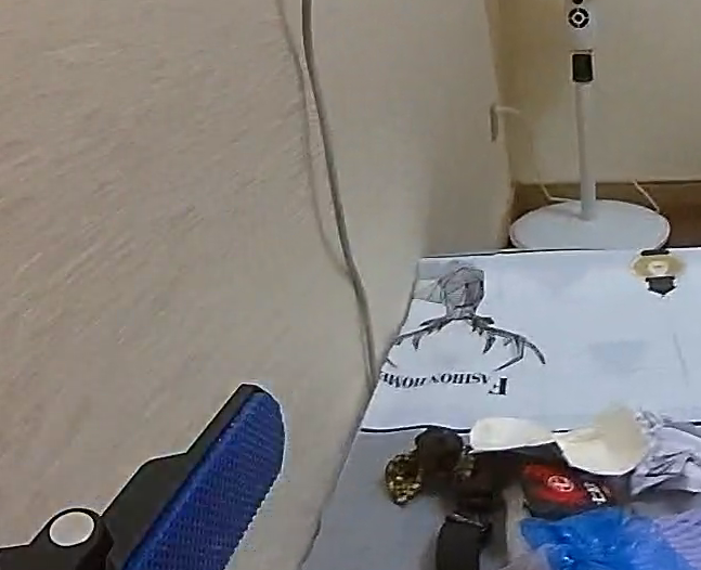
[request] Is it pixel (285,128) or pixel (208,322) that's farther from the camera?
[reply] pixel (285,128)
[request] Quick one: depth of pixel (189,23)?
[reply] 13.3 inches
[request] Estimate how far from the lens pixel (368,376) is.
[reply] 24.7 inches
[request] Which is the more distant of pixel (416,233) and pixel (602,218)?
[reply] pixel (602,218)
